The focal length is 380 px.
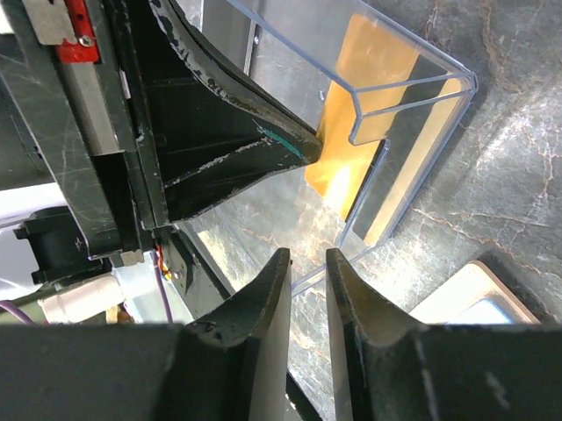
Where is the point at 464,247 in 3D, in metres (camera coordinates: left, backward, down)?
(-0.076, -0.149, 0.015)

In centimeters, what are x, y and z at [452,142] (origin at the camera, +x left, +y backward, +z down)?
(-6.6, -14.0, -2.6)

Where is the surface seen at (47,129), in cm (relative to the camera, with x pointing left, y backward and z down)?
(5.7, -9.8, -2.0)

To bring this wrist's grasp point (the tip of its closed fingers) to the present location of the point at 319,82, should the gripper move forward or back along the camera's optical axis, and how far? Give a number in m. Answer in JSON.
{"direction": "forward", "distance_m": 0.041}

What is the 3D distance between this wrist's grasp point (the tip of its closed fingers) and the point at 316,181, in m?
0.06

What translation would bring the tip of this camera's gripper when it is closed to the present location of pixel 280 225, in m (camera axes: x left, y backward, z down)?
(0.011, -0.115, -0.007)

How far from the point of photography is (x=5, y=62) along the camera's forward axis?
0.09m

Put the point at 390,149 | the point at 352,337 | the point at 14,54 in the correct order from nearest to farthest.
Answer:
the point at 352,337 → the point at 14,54 → the point at 390,149

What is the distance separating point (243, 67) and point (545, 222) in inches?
7.48

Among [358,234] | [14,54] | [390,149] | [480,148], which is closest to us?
[14,54]

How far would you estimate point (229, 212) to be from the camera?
0.33m

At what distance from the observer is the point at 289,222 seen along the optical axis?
9.99 inches

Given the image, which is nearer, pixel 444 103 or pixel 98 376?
pixel 98 376

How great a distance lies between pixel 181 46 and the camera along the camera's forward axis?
0.10 metres

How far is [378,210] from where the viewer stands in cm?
18.2

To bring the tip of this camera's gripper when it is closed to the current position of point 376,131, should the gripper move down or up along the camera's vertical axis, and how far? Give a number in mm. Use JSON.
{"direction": "up", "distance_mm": 51}

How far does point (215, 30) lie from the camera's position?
25.5cm

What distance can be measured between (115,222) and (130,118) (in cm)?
3.9

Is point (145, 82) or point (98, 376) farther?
point (145, 82)

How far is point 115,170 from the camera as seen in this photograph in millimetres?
136

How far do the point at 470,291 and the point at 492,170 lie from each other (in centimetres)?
5.2

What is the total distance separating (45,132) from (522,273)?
15.7 cm

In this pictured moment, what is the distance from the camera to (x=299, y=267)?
0.26m

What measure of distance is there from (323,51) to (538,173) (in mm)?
108

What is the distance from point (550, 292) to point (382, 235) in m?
0.08

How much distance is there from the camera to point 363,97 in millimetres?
146
